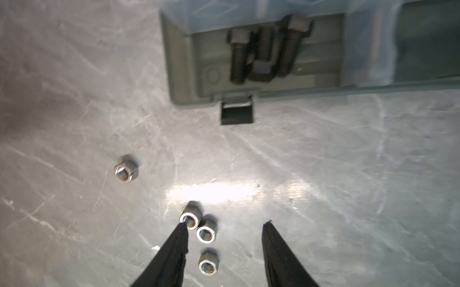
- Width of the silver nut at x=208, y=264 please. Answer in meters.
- 0.026 meters
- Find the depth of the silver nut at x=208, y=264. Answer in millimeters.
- 214 millimeters
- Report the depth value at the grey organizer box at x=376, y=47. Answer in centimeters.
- 10.3 centimeters
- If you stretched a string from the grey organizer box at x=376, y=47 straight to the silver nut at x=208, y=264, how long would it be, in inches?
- 10.5 inches
